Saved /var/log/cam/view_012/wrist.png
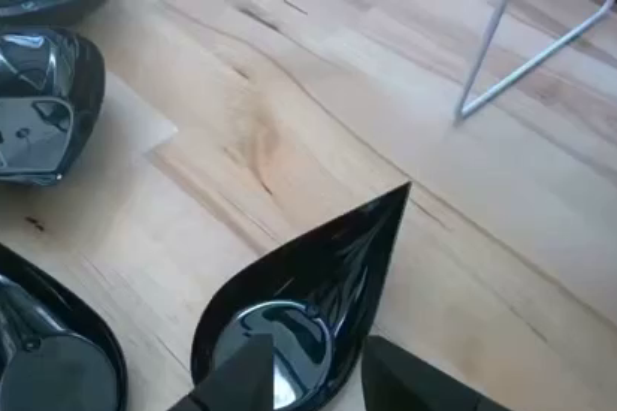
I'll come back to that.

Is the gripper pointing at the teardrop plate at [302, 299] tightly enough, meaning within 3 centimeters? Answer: Yes.
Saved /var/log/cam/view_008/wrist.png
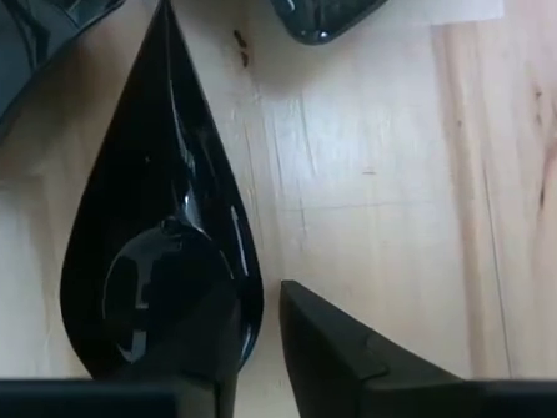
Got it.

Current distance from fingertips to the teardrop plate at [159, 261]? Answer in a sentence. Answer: The gap between the jaw tips and the teardrop plate at [159, 261] is about 2.9 centimeters.
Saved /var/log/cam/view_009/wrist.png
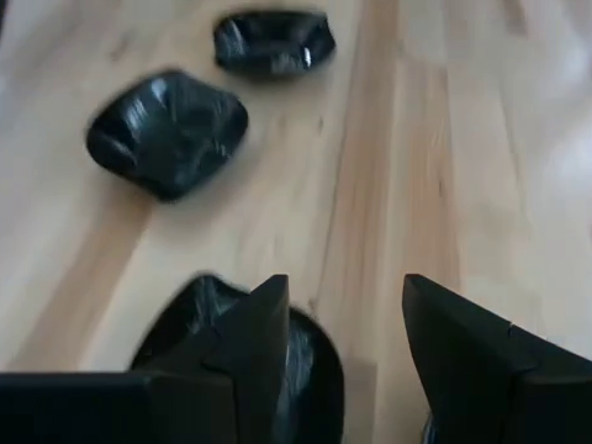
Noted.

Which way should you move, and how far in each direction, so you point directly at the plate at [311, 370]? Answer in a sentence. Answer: To center the plate at [311, 370] on the tool axis, the gripper moves 1.1 centimeters left and 5.1 centimeters down.
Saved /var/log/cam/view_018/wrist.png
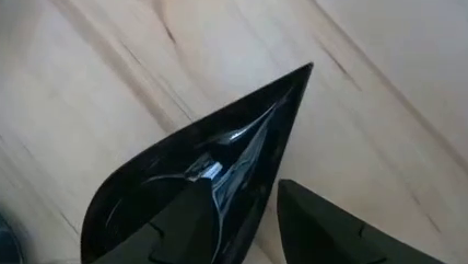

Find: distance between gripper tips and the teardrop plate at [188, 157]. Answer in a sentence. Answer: The straight-line distance between the gripper tips and the teardrop plate at [188, 157] is 2.2 centimeters.
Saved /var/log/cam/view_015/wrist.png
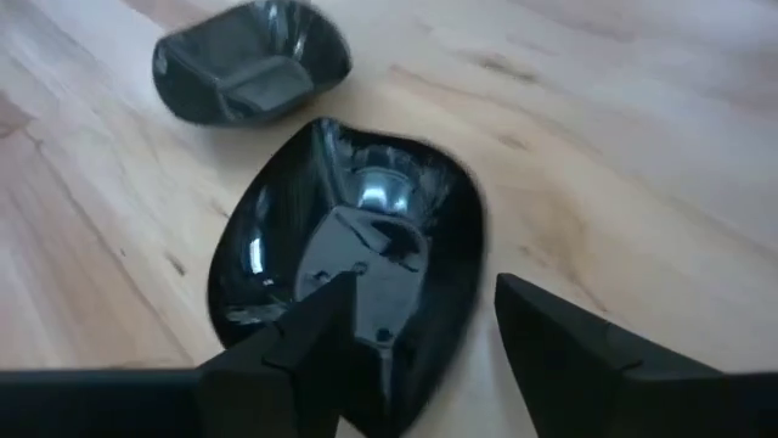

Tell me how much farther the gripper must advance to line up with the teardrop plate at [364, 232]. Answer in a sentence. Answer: The teardrop plate at [364, 232] lies ahead of the gripper tips, along the gripper axis, by 2.9 centimeters.
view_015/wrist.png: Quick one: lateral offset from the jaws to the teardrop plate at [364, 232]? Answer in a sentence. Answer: The side-to-side move that centers the gripper on the teardrop plate at [364, 232] is 1.9 centimeters left.
